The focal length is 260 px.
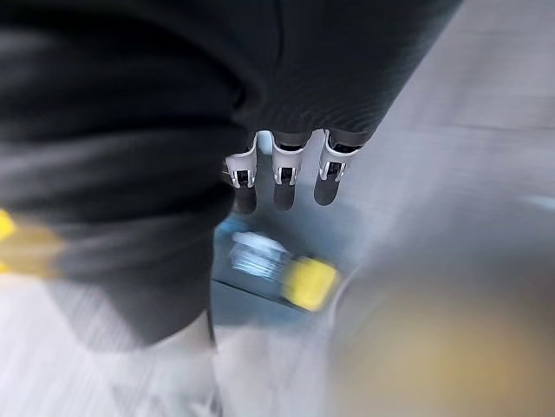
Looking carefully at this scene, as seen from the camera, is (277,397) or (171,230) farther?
(277,397)

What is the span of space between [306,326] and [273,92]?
576mm

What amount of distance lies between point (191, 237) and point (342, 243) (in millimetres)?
556

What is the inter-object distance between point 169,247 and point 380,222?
0.565 meters

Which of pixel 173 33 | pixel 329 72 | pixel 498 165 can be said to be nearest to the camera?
pixel 173 33

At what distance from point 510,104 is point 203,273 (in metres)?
0.713

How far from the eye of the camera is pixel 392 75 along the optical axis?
0.066 meters

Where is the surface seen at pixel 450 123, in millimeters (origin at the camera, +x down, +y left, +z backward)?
(-211, -394, -569)

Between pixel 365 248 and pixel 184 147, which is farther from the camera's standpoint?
pixel 365 248

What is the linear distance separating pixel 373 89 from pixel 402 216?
1.787ft

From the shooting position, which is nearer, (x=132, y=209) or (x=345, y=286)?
(x=132, y=209)

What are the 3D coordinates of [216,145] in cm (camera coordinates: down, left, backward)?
(-1.8, 1.3, -6.1)

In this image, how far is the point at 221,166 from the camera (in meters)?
0.071

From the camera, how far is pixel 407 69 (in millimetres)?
66

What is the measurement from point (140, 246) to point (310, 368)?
1.860 ft

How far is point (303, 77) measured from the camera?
0.065 m

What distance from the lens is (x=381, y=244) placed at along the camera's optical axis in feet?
1.820

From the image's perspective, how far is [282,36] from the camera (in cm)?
5.3

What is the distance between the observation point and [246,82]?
0.195ft

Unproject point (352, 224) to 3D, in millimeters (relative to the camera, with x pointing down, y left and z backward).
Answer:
(10, -189, -601)

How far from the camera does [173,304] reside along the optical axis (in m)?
0.096

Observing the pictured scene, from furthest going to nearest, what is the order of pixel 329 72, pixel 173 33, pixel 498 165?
pixel 498 165, pixel 329 72, pixel 173 33

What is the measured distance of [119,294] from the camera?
83 millimetres
